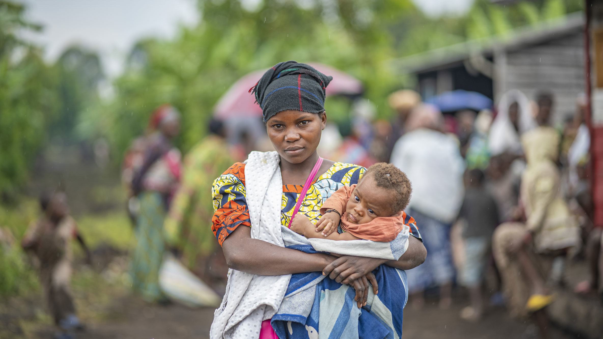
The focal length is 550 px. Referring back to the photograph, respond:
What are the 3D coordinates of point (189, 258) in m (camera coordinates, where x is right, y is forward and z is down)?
(-1.42, 7.04, 1.12)

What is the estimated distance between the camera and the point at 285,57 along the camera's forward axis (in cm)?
1355

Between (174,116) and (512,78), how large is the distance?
8.77 meters

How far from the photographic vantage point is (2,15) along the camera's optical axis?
6.86 metres

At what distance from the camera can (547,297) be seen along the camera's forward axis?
4816mm

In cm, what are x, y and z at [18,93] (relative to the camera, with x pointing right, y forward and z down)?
(-360, 706, -96)

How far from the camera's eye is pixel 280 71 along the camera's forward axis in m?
2.09

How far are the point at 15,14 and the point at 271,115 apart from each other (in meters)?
6.28

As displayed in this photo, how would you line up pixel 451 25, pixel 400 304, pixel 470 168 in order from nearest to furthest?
pixel 400 304 < pixel 470 168 < pixel 451 25

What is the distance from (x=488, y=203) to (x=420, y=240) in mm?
4190

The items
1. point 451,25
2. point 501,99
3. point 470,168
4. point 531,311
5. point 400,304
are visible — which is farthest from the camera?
point 451,25

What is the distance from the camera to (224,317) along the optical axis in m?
2.02

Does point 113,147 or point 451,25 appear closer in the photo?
point 113,147

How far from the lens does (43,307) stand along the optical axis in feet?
19.7

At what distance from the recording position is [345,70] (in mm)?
15648

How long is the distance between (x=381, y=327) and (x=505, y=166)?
4.47 metres

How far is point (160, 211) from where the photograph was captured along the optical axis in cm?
691

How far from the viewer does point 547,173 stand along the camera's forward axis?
5.12 metres

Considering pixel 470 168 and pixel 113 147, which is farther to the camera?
pixel 113 147

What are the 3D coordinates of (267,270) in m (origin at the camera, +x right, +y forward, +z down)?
(-0.12, 1.96, 0.36)

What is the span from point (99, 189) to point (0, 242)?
9162mm

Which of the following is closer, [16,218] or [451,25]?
[16,218]

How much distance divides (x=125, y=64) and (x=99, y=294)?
9.99m
